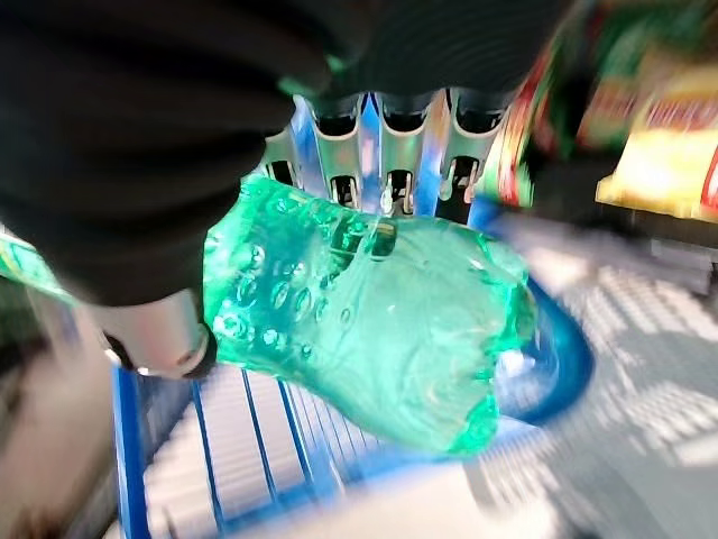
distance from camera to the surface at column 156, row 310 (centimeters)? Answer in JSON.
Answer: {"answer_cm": 7.6}
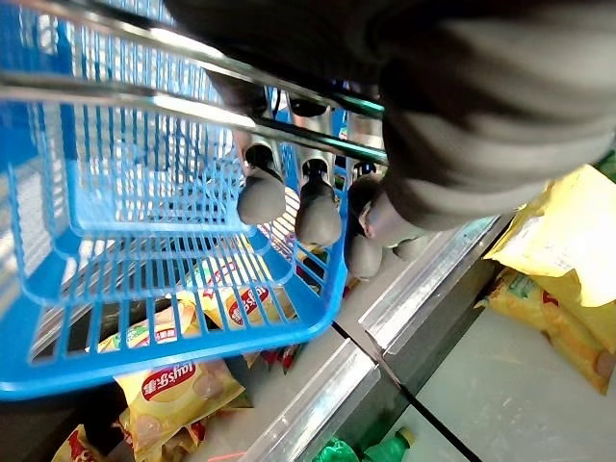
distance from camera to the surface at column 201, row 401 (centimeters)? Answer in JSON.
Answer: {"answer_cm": 48.0}
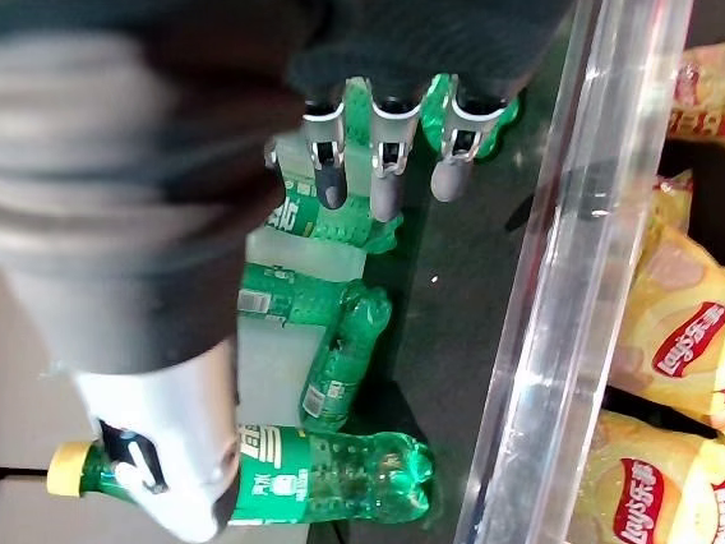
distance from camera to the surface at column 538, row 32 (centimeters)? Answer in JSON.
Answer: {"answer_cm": 7.9}
